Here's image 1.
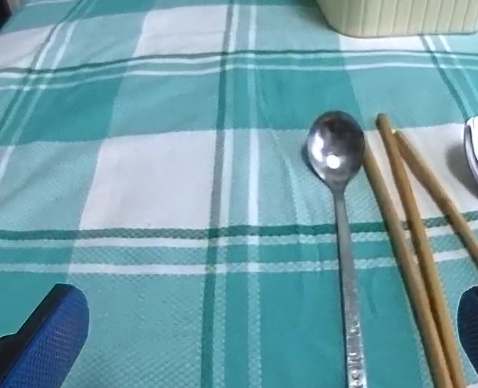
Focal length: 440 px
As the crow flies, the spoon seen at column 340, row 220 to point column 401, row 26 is 21.1 centimeters.
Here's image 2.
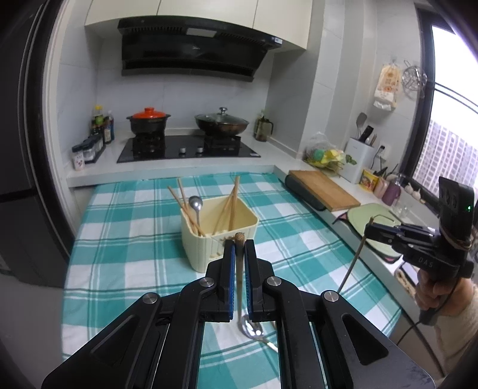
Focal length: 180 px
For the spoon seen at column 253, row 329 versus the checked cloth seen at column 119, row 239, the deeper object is the checked cloth.
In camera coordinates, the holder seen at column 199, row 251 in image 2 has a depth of 36.5 centimeters.
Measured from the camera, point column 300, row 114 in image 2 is 99.0 centimeters away.
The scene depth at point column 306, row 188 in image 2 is 72.7 centimeters.
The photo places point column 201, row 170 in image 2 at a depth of 79.3 centimeters.
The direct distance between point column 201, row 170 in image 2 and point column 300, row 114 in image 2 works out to 69.1 centimeters.
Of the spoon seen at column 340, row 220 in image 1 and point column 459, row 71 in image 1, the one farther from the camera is point column 459, row 71 in image 1.
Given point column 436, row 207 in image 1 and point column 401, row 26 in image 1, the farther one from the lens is point column 401, row 26 in image 1.
